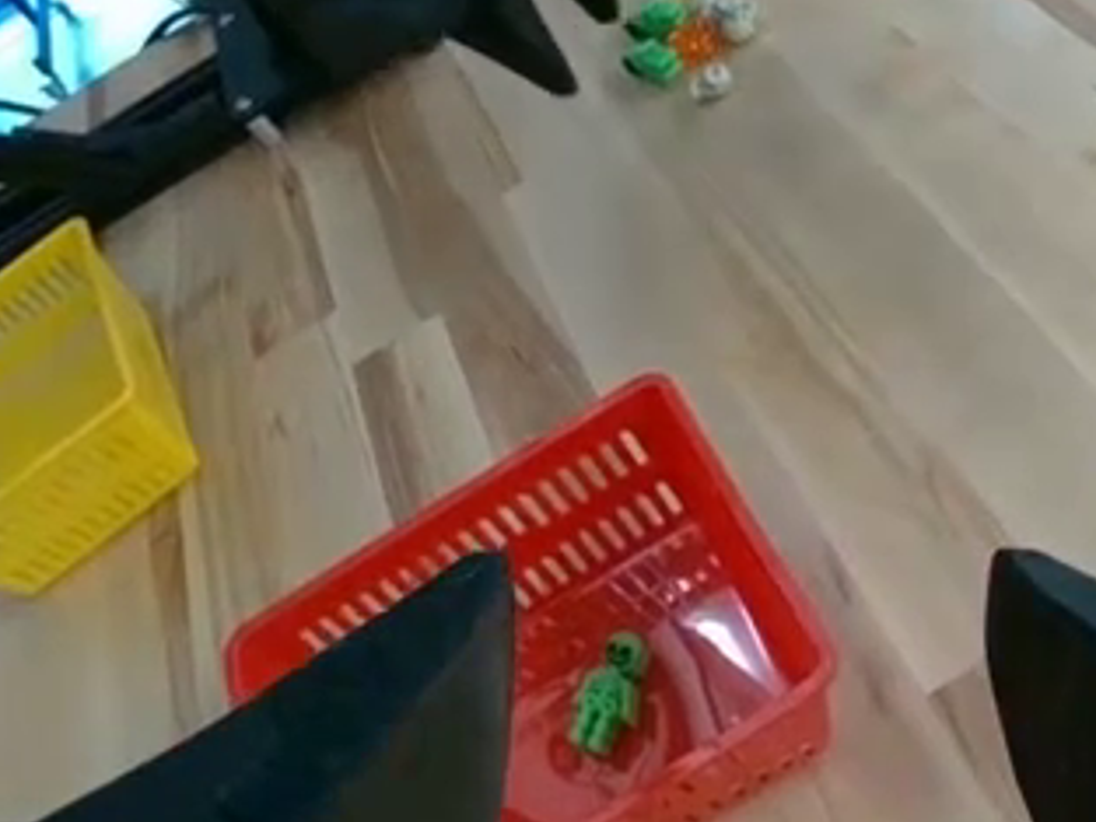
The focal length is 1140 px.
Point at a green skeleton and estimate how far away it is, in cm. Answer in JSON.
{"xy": [607, 715], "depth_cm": 31.5}
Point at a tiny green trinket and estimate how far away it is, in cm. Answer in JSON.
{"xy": [653, 64], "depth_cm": 49.9}
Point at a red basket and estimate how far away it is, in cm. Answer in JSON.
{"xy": [614, 512], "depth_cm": 34.6}
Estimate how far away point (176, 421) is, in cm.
46.9
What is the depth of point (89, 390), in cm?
53.4
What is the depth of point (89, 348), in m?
0.539
